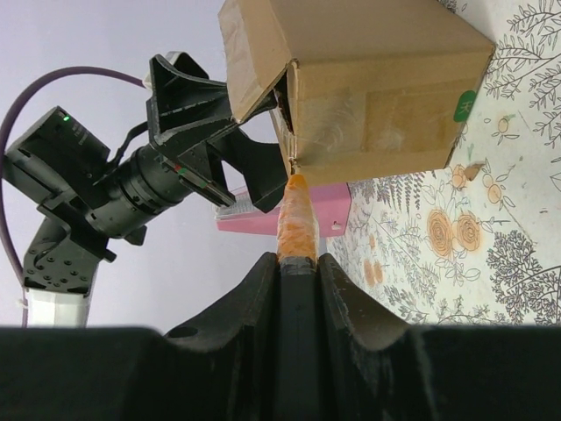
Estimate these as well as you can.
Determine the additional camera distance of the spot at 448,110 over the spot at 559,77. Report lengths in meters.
0.063
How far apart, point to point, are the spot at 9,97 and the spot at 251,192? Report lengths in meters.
0.759
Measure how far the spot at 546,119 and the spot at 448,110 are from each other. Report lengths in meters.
0.062
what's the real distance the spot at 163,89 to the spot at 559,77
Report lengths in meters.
0.254
